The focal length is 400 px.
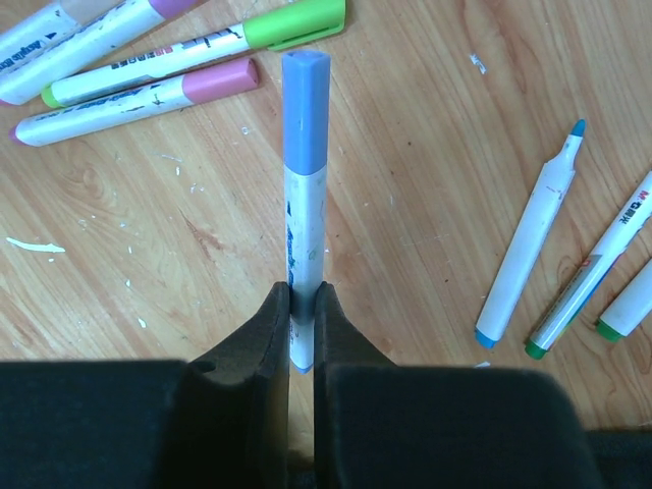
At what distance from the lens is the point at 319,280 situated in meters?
0.134

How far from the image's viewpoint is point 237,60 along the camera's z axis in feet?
0.539

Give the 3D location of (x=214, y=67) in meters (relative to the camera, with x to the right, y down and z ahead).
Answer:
(-0.046, -0.074, 0.166)

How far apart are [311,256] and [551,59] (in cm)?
12.6

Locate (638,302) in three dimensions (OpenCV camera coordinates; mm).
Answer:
(144, 27, 179)

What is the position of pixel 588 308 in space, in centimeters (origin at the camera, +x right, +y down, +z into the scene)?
(13.1, 3.3, 19.4)

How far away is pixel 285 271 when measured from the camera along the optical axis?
0.676 feet

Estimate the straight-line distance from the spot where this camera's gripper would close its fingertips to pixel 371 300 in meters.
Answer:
0.066

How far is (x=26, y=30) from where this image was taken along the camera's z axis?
0.166 metres

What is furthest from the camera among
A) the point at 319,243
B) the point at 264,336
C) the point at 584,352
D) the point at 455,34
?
the point at 584,352

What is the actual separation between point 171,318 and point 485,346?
0.171 meters

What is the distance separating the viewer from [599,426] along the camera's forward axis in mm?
220

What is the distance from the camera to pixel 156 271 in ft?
0.708

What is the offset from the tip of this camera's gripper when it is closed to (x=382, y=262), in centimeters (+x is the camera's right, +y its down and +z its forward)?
(3.6, -0.9, 4.9)

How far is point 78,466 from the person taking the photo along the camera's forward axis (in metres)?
0.029

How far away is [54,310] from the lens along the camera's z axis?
0.769ft

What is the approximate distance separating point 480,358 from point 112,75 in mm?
225

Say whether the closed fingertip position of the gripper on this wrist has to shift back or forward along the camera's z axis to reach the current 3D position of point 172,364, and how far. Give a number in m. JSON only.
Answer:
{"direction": "back", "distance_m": 0.115}

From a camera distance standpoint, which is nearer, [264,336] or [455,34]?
[264,336]

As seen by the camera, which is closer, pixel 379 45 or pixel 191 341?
pixel 379 45

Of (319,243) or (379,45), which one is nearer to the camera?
(319,243)

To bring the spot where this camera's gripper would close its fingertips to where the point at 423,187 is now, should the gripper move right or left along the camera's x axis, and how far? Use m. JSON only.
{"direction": "right", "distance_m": 0.052}

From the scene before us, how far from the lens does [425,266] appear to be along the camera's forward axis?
7.71 inches

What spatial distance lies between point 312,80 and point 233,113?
9.4 cm

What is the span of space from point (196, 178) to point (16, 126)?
85 mm

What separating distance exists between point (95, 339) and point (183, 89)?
0.539ft

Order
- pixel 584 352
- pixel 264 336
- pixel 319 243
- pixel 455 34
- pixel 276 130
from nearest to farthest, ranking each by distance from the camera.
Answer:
pixel 264 336, pixel 319 243, pixel 455 34, pixel 276 130, pixel 584 352
